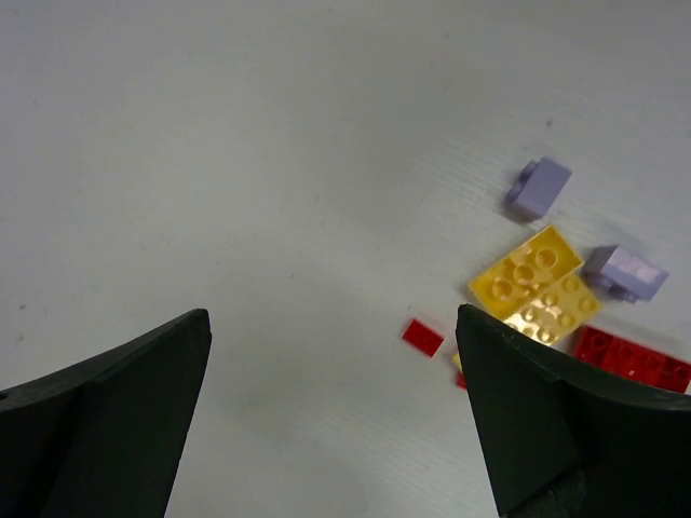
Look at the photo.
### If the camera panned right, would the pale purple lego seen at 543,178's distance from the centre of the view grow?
no

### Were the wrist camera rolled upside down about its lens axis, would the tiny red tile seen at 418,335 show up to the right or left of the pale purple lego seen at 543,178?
right

